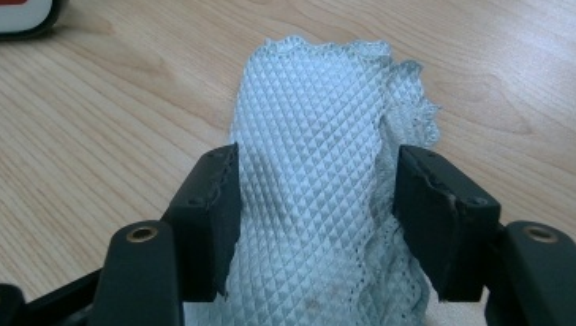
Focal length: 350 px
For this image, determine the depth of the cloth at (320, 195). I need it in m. 0.089 m
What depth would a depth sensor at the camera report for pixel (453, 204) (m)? 0.068 m
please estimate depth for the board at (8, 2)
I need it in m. 0.132 m
